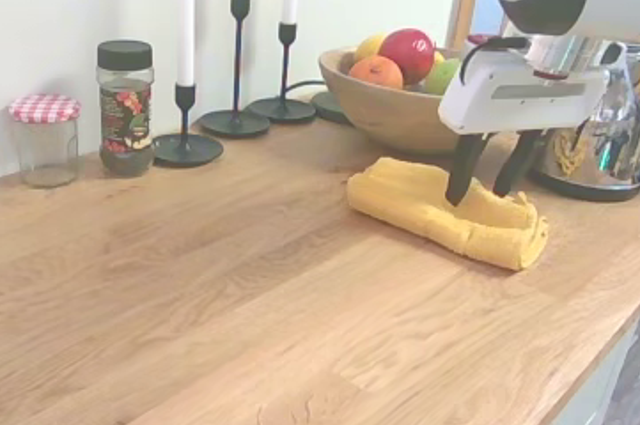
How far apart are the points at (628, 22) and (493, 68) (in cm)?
12.7
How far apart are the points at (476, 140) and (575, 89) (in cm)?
12.2
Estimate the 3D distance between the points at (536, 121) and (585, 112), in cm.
7.5
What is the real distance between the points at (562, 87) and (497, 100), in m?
0.09
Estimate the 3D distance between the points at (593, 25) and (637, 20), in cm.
3.3
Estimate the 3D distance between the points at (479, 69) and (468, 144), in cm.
10.1
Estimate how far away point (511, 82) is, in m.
0.67
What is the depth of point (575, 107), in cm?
73.9
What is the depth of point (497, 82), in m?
0.66
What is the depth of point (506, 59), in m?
0.66
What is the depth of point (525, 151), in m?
0.76
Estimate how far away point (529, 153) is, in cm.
76.2
